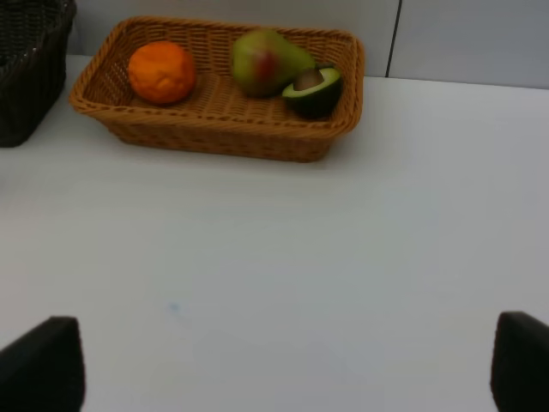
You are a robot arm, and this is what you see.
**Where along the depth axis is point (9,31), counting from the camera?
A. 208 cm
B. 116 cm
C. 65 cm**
C. 65 cm

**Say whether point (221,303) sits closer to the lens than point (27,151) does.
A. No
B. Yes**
B. Yes

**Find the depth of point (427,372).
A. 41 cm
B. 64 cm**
A. 41 cm

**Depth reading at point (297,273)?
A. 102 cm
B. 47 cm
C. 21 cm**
B. 47 cm

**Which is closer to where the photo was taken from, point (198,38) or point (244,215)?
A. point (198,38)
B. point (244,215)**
B. point (244,215)

